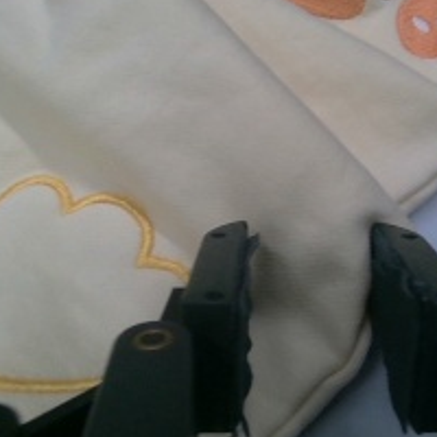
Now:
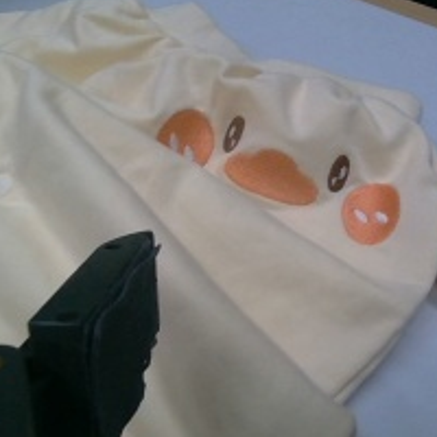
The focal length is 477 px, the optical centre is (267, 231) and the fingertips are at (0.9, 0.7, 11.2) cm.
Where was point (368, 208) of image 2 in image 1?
[430, 15]
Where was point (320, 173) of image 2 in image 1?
out of view
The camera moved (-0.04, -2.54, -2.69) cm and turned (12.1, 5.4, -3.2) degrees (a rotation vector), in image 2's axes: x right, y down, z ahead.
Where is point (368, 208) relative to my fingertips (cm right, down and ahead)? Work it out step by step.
In image 1: (430, 15)
Lens distortion: small
Without the rotation = (430, 15) rotated by (-12.1, -5.4, 3.2) degrees = (380, 138)
Disparity in y = 138 - 208 = -70 px
Pixels from centre = 138 - 231 = -93 px
Depth = (focal length · move down - pixels from centre · move ahead) / disparity = (477 · (-2.54) - (-93) · (-2.69)) / (-70) = (-1211.58 - 250.17) / (-70) = -1461.75 / (-70) = 20.9 cm
Right of the camera = (x - centre x) · depth / focal length = (368 - 267) · 20.9 / 477 = 4.4 cm
Down from the camera = (y - centre y) · depth / focal length = (208 - 231) · 20.9 / 477 = -1.0 cm
Offset = (right, down, depth) - fingertips = (4.4, -1.0, 20.9) - (0.9, 0.7, 11.2) = (3.5, -1.7, 9.7) cm
Between the fingers? no
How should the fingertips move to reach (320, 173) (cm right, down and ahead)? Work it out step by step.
In image 1: out of view, so can't triangulate
Estimated depth ≈ 20.4 cm
Right of the camera = (x - centre x) · depth / focal length = (320 - 267) · 20.4 / 477 = 2.3 cm
Down from the camera = (y - centre y) · depth / focal length = (173 - 231) · 20.4 / 477 = -2.5 cm
Offset = (right, down, depth) - fingertips = (2.3, -2.5, 20.4) - (0.9, 0.7, 11.2) = (1.4, -3.2, 9.2) cm
Between the fingers? no
